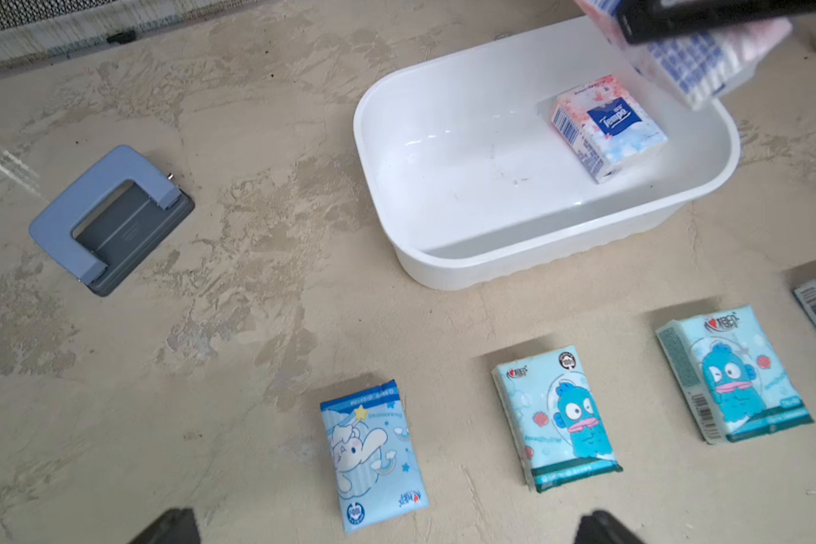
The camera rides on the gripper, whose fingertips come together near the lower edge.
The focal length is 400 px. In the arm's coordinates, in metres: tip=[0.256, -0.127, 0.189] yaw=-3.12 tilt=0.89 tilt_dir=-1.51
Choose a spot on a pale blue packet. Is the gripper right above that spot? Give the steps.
Pale blue packet: at (382, 493)
Spot straight below the gripper: (404, 509)
Gap right in the image ≈ -0.013 m
Gap up in the image ≈ 0.007 m
Image right, in the arm's axes = (cos(yaw), sin(yaw)) = (cos(-3.12), sin(-3.12)) = (-1.000, -0.022)
Image up, in the arm's axes = (-sin(yaw), cos(yaw)) = (0.022, -1.000)
Move = gap right * image right + gap up * image up = -0.013 * (-1.000, -0.022) + 0.007 * (0.022, -1.000) = (0.013, -0.007) m
Goal = tip + move = (0.256, -0.127) + (0.013, -0.007) = (0.269, -0.134) m
Distance to move = sqrt(0.013^2 + (-0.007)^2) = 0.015 m
Lined up (within 0.02 m)? 0.015 < 0.02, so yes
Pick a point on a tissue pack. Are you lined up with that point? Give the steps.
Tissue pack: at (743, 401)
Spot straight below the gripper: (404, 509)
Gap right in the image ≈ 0.199 m
Gap up in the image ≈ 0.052 m
Image right, in the arm's axes = (cos(yaw), sin(yaw)) = (cos(-3.12), sin(-3.12)) = (-1.000, -0.022)
Image up, in the arm's axes = (-sin(yaw), cos(yaw)) = (0.022, -1.000)
Move = gap right * image right + gap up * image up = 0.199 * (-1.000, -0.022) + 0.052 * (0.022, -1.000) = (-0.198, -0.056) m
Goal = tip + move = (0.256, -0.127) + (-0.198, -0.056) = (0.058, -0.183) m
Distance to move = sqrt((-0.198)^2 + (-0.056)^2) = 0.206 m
Lined up (within 0.02 m)? 0.206 >= 0.02, so no
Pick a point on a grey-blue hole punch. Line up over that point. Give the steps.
Grey-blue hole punch: at (116, 213)
Spot straight below the gripper: (404, 509)
Gap right in the image ≈ -0.232 m
Gap up in the image ≈ 0.205 m
Image right, in the arm's axes = (cos(yaw), sin(yaw)) = (cos(-3.12), sin(-3.12)) = (-1.000, -0.022)
Image up, in the arm's axes = (-sin(yaw), cos(yaw)) = (0.022, -1.000)
Move = gap right * image right + gap up * image up = -0.232 * (-1.000, -0.022) + 0.205 * (0.022, -1.000) = (0.237, -0.200) m
Goal = tip + move = (0.256, -0.127) + (0.237, -0.200) = (0.493, -0.327) m
Distance to move = sqrt(0.237^2 + (-0.200)^2) = 0.310 m
Lined up already (within 0.02 m)? 0.310 >= 0.02, so no
